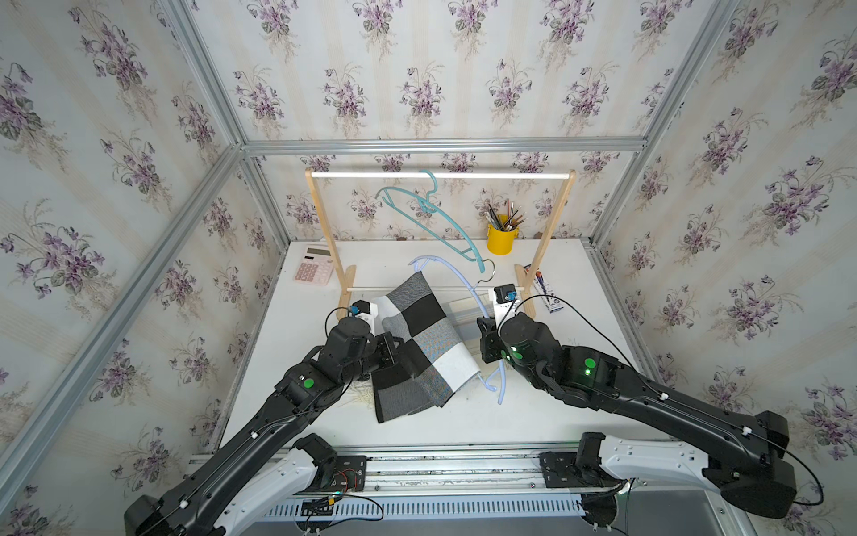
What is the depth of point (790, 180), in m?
0.63
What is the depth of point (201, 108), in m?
0.82
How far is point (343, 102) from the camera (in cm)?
90.5
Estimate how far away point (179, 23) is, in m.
0.72
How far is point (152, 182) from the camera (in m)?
0.69
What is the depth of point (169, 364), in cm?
72.5
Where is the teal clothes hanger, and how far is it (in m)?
(463, 253), 0.819 m
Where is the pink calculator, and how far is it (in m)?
(314, 265), 1.129 m
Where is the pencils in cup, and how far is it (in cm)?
(513, 218), 114.1 cm
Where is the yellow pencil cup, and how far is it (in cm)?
(500, 242), 116.7 cm
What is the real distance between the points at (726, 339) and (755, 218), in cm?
27.6
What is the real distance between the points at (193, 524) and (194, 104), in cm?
86.9
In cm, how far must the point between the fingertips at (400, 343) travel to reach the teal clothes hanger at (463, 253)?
26.8
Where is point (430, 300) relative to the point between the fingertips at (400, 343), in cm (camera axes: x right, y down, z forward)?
6.9, -9.4, 4.6
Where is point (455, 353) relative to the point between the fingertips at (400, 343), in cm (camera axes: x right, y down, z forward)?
12.3, 1.7, -2.9
